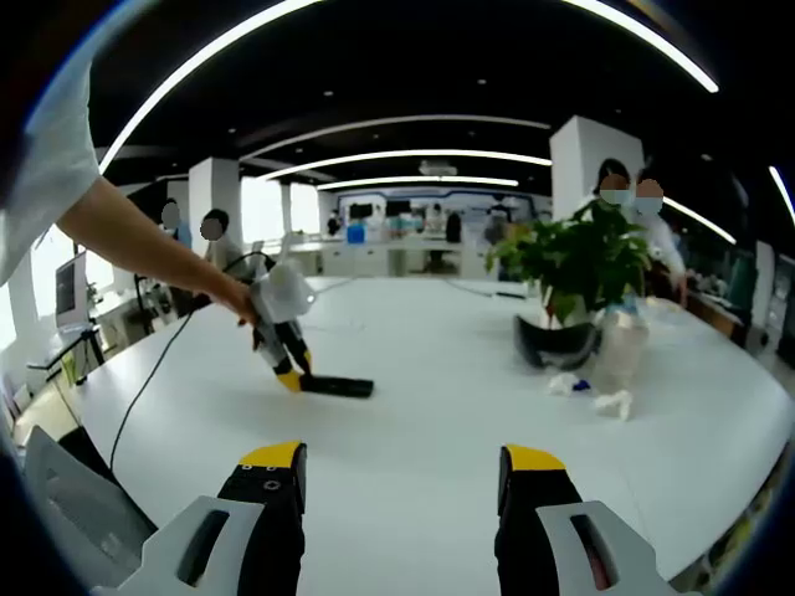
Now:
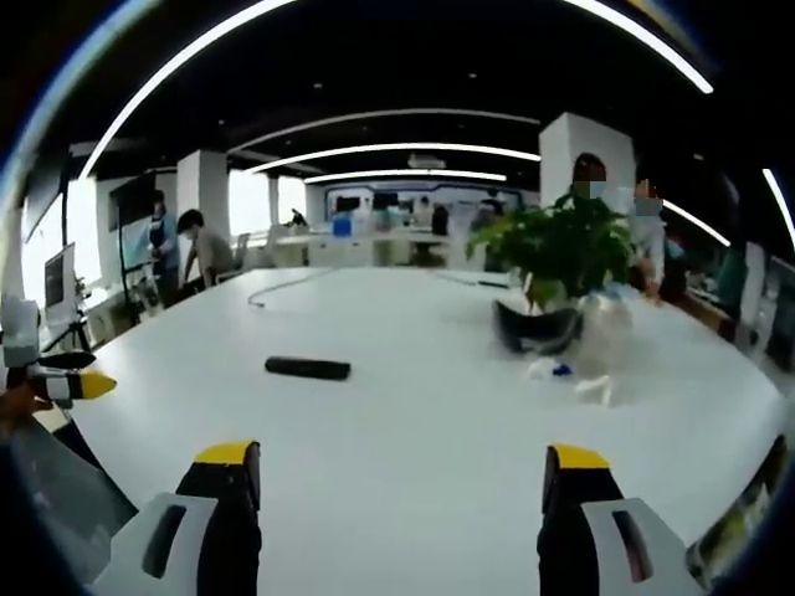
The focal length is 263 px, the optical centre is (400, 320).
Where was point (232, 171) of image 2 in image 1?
[245, 179]
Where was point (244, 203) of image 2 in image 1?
[256, 210]
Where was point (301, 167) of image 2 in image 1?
[313, 174]
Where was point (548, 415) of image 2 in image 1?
[568, 430]
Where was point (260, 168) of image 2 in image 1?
[272, 175]
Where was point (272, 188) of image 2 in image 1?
[285, 195]
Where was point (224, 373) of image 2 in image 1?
[244, 388]
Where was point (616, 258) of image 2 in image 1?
[634, 271]
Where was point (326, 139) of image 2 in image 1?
[336, 146]
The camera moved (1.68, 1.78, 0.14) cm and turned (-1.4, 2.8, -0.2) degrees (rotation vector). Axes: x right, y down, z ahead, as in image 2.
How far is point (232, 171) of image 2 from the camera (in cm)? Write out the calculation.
Same point in image 1: (245, 179)
Lens distortion: too large to triangulate
Estimated depth ~ 365.4 cm
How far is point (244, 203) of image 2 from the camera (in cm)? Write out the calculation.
Same point in image 1: (256, 210)
Lens distortion: too large to triangulate
Estimated depth ~ 418.1 cm
